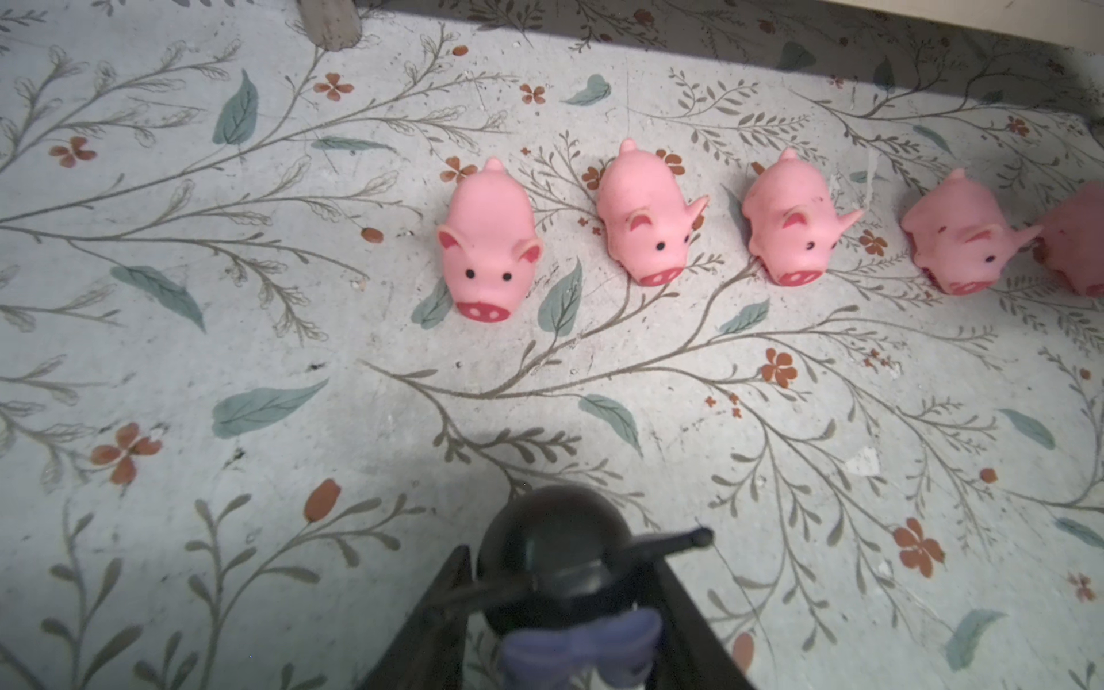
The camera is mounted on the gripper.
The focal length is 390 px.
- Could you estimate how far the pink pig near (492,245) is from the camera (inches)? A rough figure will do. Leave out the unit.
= 5
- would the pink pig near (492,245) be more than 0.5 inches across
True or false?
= True.
